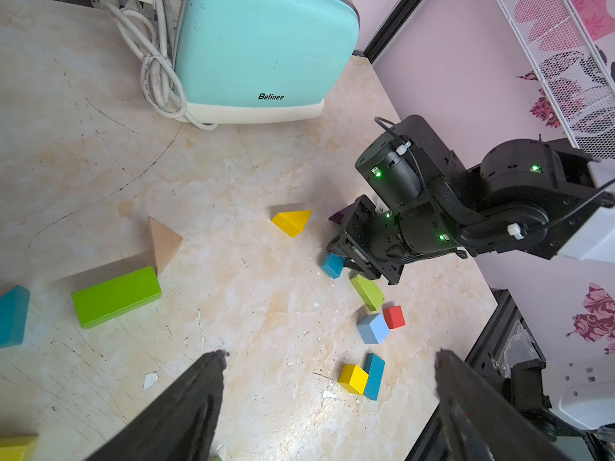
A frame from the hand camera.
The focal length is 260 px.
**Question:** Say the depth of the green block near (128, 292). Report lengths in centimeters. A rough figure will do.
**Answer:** 24

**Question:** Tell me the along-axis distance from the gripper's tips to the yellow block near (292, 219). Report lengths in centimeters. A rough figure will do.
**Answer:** 26

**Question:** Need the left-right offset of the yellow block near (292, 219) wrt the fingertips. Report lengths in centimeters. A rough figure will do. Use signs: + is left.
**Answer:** 4

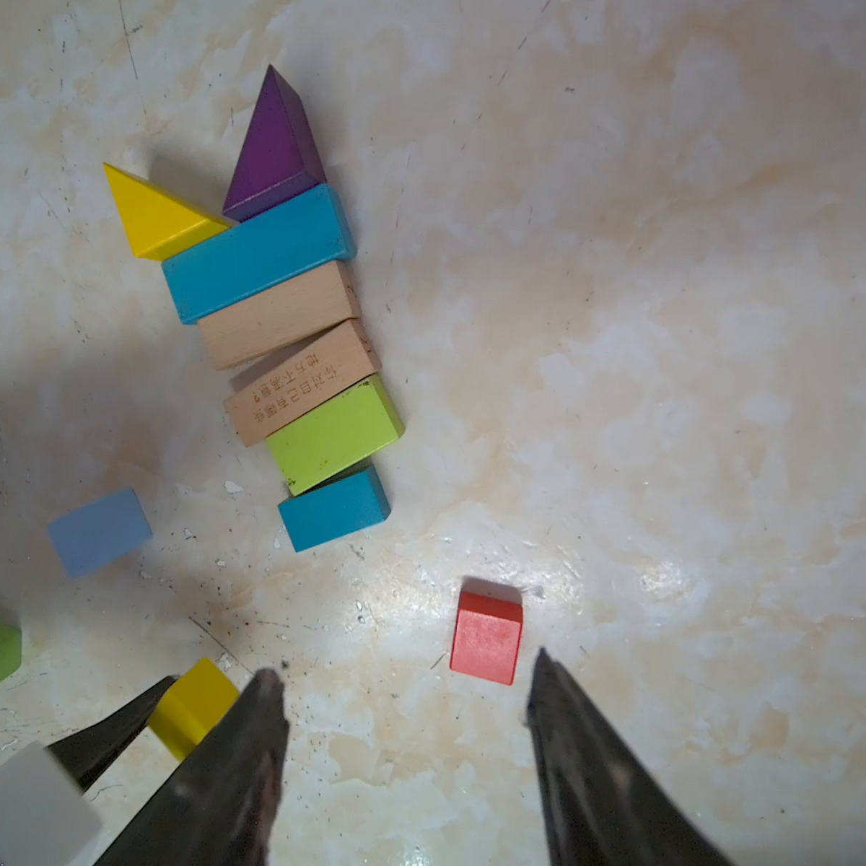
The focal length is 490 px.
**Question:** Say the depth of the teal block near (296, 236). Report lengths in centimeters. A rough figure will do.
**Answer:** 22

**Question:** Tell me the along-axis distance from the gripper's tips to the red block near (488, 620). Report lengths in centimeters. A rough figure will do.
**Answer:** 10

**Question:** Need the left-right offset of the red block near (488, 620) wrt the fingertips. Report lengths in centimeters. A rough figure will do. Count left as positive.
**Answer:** -4

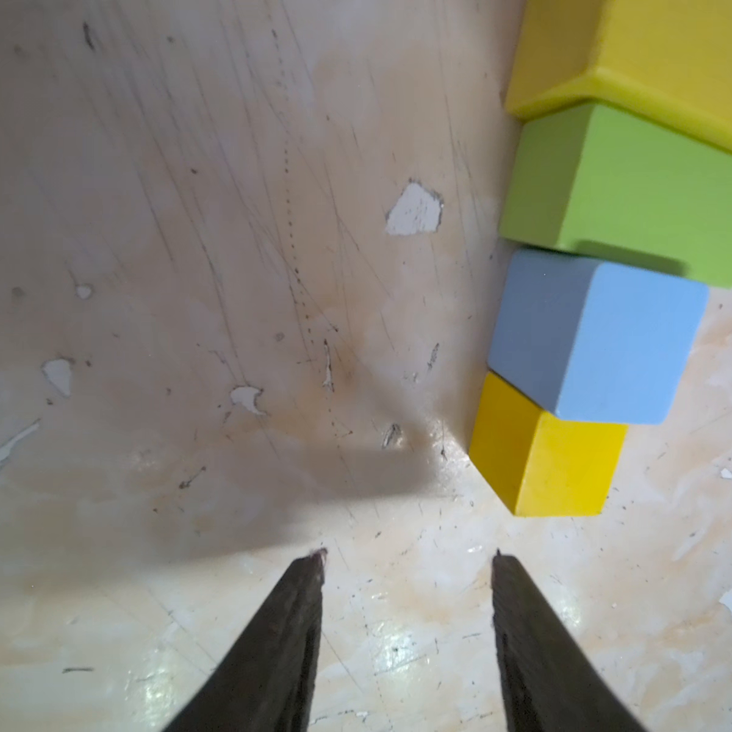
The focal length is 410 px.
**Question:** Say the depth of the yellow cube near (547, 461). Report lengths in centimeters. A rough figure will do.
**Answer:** 9

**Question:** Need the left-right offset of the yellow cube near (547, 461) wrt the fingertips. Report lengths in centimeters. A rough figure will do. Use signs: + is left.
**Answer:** -3

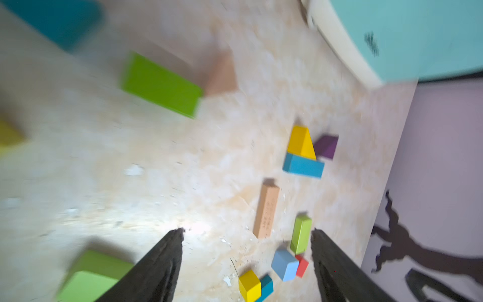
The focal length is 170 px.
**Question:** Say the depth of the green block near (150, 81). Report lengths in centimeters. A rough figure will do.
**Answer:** 14

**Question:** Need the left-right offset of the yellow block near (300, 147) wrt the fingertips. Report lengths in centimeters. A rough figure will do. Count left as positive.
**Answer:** -9

